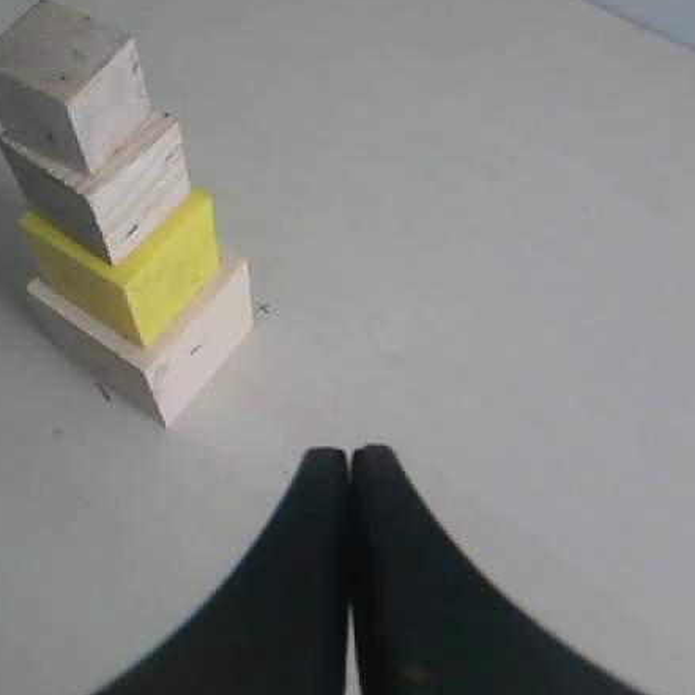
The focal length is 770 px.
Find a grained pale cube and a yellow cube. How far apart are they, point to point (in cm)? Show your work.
Grained pale cube: at (60, 74), depth ≈ 27.0 cm
Yellow cube: at (137, 295), depth ≈ 34.7 cm
Offset across the image ≈ 7.7 cm
Depth offset = 34.7 - 27.0 = 7.7 cm
Distance = √(offset across the image² + depth offset²) = √(7.7² + 7.7²) = 10.9 cm
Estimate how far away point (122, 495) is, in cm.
42.9
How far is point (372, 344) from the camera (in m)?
0.483
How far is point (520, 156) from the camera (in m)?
0.566
